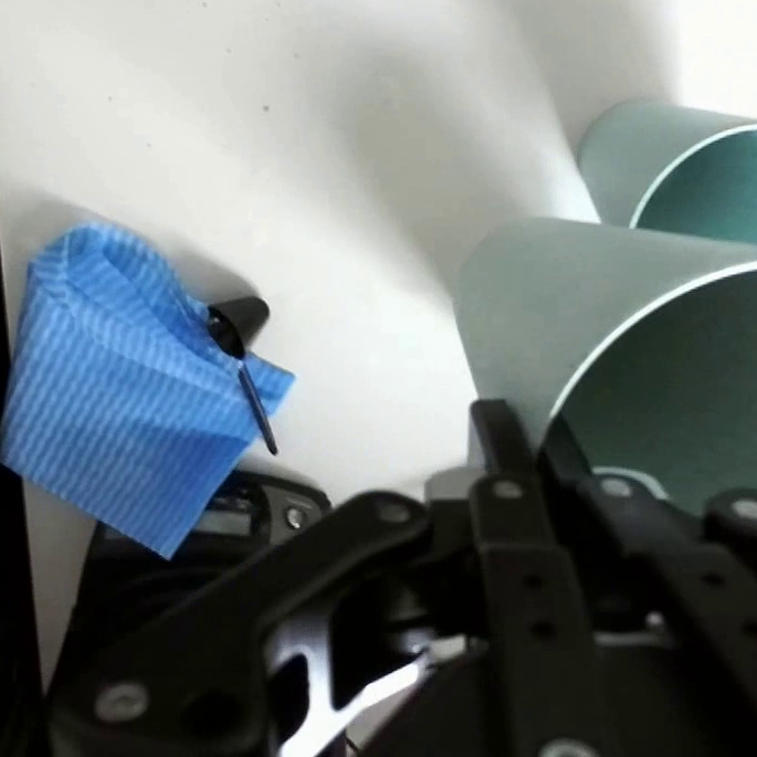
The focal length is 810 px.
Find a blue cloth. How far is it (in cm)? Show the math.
Location: (129, 429)
Opposite edges: (21, 314), (232, 468)
Size in pixels = √((232 − 21)² + (468 − 314)²) = 261 px
Actual size ≈ 14.7 cm
Depth = focal length × actual size ÷ size in pixels = 810 × 14.7 ÷ 261 = 45.6 cm
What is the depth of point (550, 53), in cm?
39.7
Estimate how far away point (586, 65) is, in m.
0.401
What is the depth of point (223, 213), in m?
0.427
